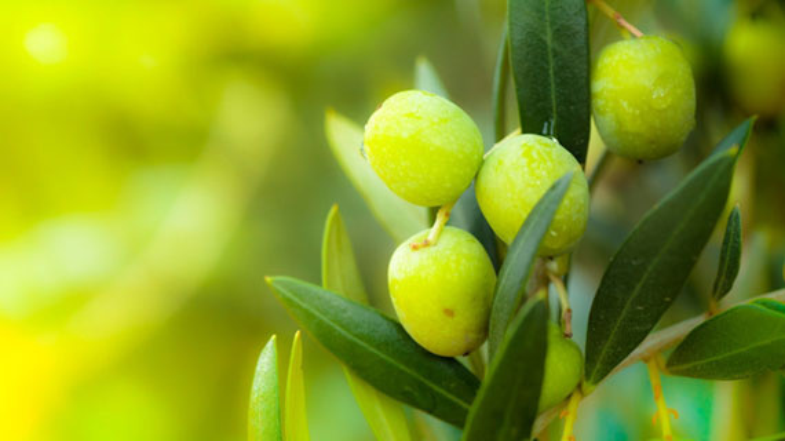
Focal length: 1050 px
<question>Quick check: the olive with speckled skin seen at (444, 291) wider than 4 cm? Return a boolean.</question>
<answer>false</answer>
<question>Estimate the camera's range to the olive leaf seen at (657, 261).</question>
<answer>The camera is 17 cm from the olive leaf seen at (657, 261).</answer>
<question>Can I get the width of the olive leaf seen at (657, 261)?</question>
<answer>Best guess: 1 cm.</answer>
<question>The olive leaf seen at (657, 261) — real length?</question>
<answer>Looks like 5 cm.</answer>
